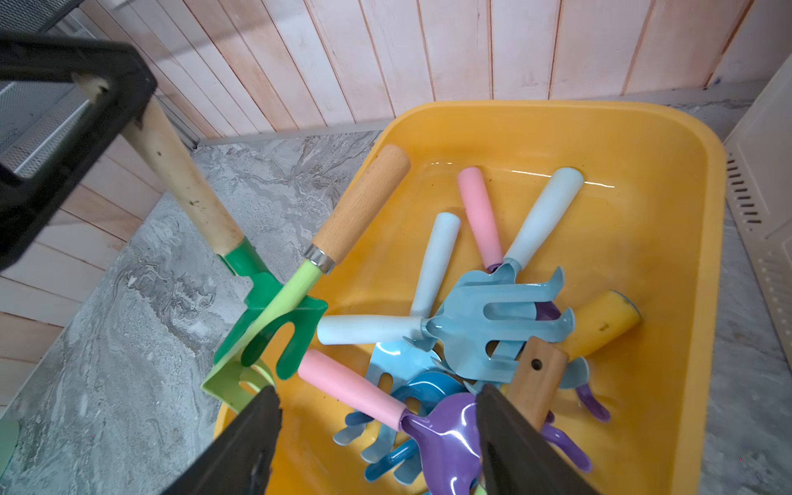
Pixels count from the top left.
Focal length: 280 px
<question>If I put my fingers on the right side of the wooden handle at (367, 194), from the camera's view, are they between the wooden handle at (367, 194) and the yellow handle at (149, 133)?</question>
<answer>No.</answer>
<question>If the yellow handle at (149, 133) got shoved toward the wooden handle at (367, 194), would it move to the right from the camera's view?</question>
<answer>Yes.</answer>
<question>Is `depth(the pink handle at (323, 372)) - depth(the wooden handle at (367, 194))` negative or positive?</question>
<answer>Positive.</answer>
